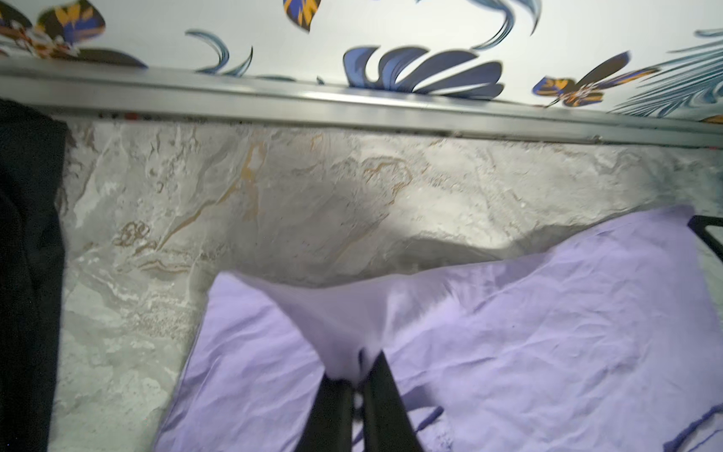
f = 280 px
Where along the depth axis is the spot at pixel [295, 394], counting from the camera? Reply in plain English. Close to 242 mm.
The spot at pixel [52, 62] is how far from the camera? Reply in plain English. 226 mm or so.
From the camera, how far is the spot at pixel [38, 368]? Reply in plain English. Roughly 190 mm.
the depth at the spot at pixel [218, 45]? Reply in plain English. 228 mm.
